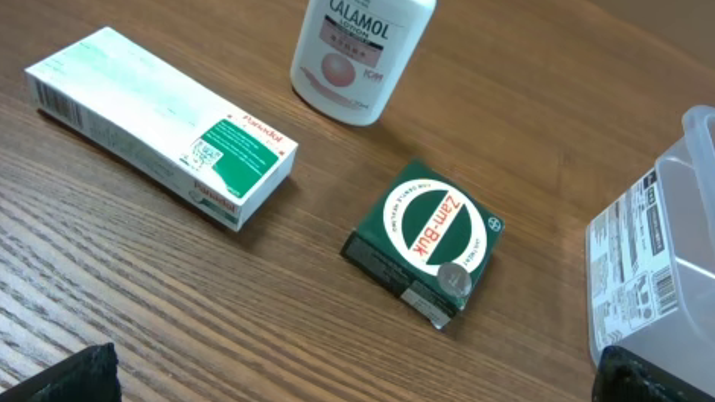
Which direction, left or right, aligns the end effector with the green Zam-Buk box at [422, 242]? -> right
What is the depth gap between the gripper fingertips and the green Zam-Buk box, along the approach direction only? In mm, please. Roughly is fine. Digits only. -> 135
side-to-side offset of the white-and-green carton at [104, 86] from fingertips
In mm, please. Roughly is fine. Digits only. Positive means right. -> -121
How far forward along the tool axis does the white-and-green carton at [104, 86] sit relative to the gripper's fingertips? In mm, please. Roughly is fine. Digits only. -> 160
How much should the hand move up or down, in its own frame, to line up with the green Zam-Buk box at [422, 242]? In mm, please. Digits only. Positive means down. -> 54
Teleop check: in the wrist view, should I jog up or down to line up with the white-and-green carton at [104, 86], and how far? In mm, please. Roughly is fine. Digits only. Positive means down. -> -16
